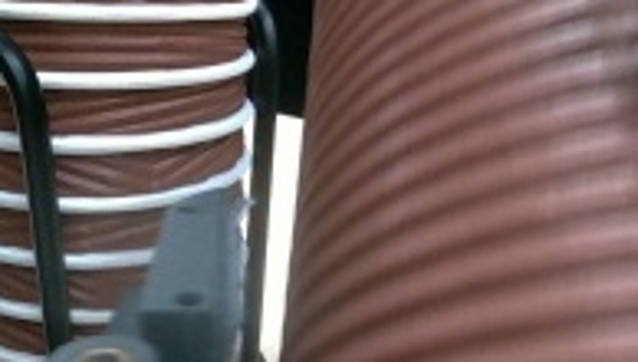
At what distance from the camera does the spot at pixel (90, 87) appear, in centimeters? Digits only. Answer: 15.2
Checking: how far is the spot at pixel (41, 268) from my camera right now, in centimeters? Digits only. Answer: 15.6
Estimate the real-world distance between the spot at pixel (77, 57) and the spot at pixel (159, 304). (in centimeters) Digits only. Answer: 7.2
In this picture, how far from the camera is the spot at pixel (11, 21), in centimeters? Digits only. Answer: 14.7
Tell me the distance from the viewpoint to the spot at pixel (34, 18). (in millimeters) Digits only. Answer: 145
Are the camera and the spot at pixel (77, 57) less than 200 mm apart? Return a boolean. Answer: True
